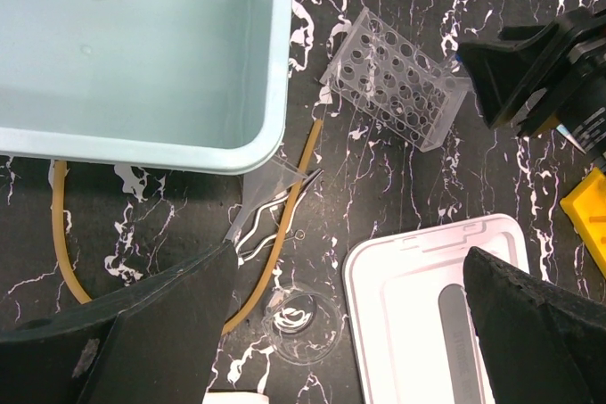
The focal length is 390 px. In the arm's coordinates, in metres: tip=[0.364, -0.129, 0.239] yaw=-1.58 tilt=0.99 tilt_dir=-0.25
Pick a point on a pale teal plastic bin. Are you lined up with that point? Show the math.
Pale teal plastic bin: pixel (135, 74)
Where the gripper would land if lowered vertically: (270, 242)
Error right in the image ≈ -0.115 m
Error up in the image ≈ 0.141 m
Image right, in the arm's axes = (cos(yaw), sin(yaw)) = (cos(-1.58), sin(-1.58)) = (-0.009, -1.000)
Image up, in the arm's axes = (-sin(yaw), cos(yaw)) = (1.000, -0.009)
Move = error right × image right + error up × image up = -0.115 × (-0.009, -1.000) + 0.141 × (1.000, -0.009) = (0.142, 0.114) m
Target = tip + move = (0.364, -0.129) + (0.142, 0.114) = (0.506, -0.015) m
Length of the move = √(0.142² + 0.114²) = 0.182 m
Lined up (within 0.02 m)? 0.182 ≥ 0.02, so no
